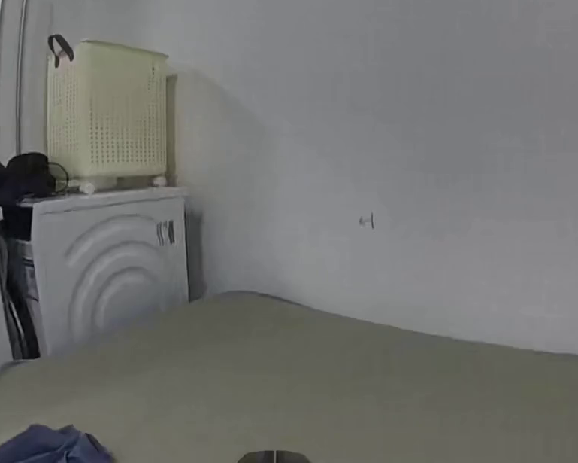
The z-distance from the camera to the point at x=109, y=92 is 1.246 m.
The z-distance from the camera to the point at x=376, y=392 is 0.717 m.
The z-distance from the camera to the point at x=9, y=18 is 1.486 m.
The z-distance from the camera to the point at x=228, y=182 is 1.444 m.
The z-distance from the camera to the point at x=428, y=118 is 1.064 m.
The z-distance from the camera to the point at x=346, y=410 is 0.657 m.
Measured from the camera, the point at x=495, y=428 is 0.577 m away.
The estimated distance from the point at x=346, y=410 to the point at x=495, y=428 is 0.247 m.
